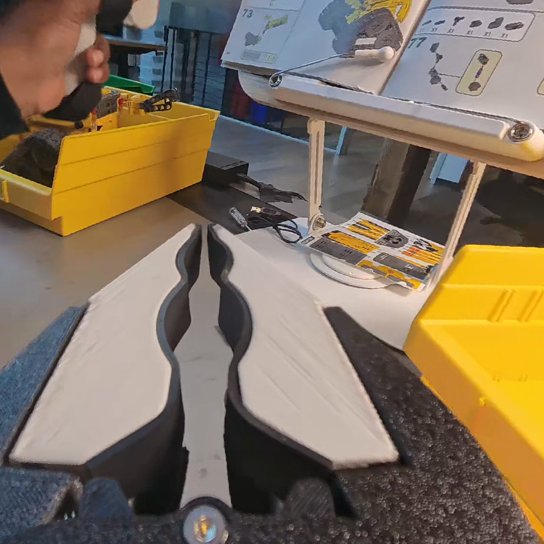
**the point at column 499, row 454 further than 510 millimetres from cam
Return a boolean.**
False

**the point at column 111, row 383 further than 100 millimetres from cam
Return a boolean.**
False

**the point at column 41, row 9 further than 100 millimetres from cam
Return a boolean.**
True

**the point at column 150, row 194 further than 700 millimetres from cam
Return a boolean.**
False

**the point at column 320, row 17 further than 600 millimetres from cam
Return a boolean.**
False

